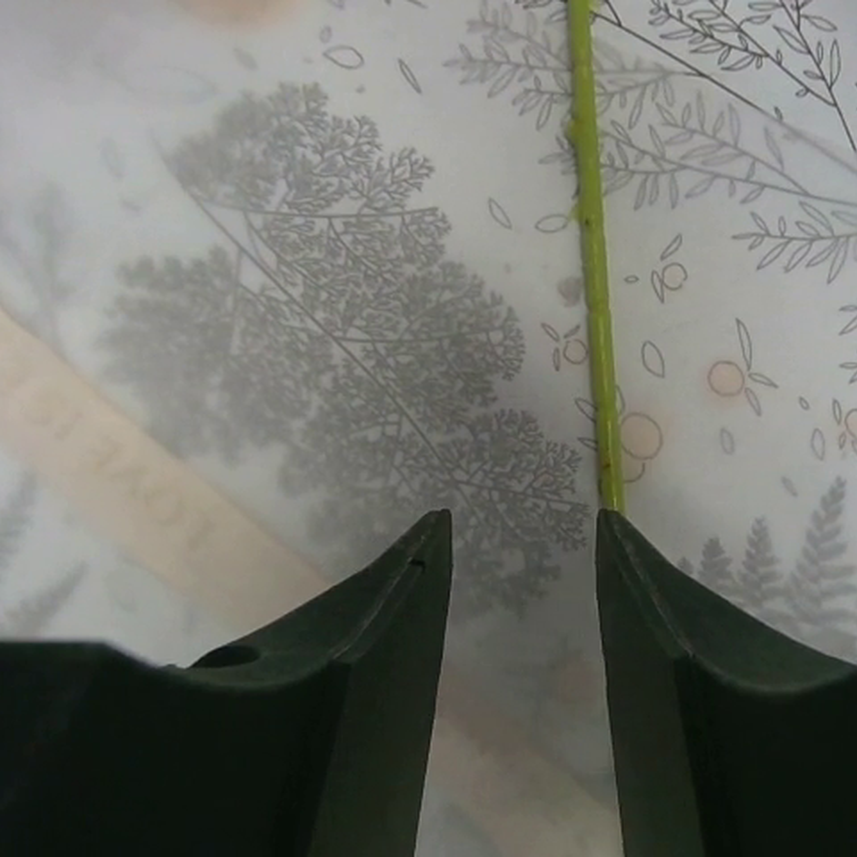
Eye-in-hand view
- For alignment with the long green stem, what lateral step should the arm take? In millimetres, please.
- 13 mm to the right
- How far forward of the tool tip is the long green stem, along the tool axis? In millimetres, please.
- 74 mm
